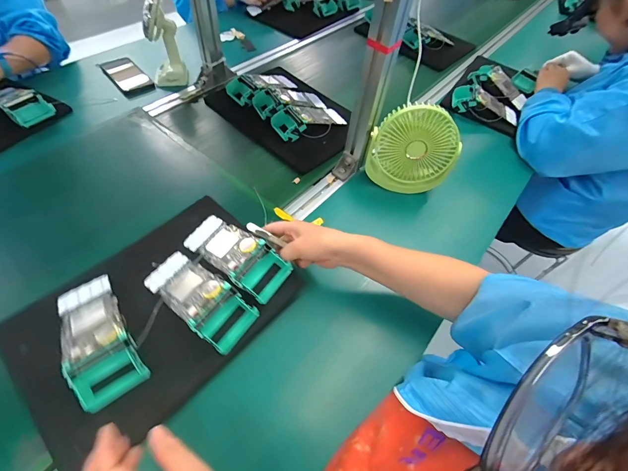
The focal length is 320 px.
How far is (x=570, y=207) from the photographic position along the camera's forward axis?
0.826 metres

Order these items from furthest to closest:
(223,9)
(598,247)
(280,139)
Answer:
(223,9) → (598,247) → (280,139)

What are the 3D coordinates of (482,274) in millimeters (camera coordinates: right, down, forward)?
(228, 53, 425)

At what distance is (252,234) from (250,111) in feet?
1.339

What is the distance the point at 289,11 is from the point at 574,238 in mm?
1169

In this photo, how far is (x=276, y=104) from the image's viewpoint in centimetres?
72.9

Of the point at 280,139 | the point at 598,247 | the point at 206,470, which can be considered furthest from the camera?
the point at 598,247

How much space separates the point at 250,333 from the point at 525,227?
884 millimetres

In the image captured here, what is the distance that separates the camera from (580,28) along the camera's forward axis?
2.656ft

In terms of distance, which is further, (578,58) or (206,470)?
(578,58)

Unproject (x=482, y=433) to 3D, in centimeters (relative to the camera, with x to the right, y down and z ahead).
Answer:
(11.9, 14.0, 22.3)

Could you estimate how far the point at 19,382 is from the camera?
387 millimetres

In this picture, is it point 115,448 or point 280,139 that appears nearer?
point 115,448

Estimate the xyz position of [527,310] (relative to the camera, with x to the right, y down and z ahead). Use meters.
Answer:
(0.198, 0.070, 0.293)

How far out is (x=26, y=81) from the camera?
79.7cm

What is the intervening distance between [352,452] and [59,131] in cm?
83.3

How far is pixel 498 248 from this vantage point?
1496mm

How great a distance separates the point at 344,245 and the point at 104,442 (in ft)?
1.078

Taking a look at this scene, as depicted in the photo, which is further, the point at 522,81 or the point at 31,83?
the point at 522,81

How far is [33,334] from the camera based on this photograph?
41.9cm

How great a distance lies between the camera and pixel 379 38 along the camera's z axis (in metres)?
0.470

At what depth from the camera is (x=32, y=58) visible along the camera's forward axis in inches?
29.62

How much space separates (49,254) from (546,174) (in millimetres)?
1073
